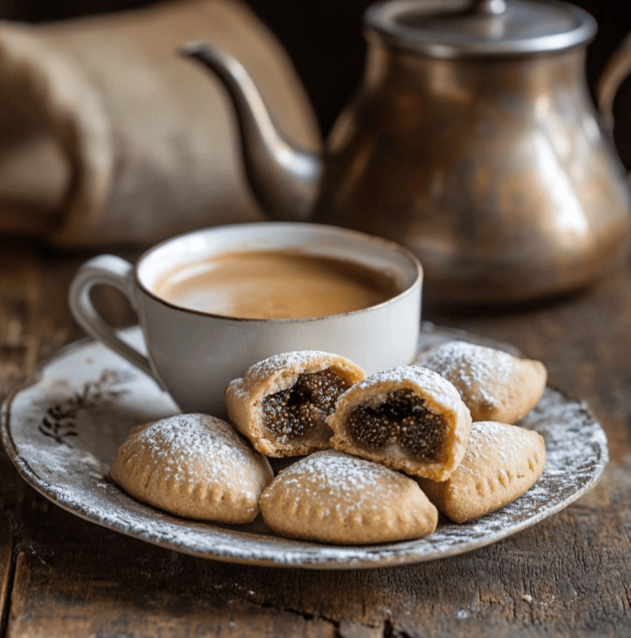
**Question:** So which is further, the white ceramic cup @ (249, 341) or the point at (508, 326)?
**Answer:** the point at (508, 326)

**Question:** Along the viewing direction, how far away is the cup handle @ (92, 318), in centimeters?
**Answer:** approx. 50.2 cm

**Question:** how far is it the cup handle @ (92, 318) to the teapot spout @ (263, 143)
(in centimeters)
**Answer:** approx. 13.8 cm

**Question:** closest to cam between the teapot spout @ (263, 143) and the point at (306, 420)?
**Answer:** the point at (306, 420)

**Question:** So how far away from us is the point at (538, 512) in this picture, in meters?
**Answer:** approx. 0.409 m

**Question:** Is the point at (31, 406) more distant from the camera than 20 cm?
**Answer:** yes

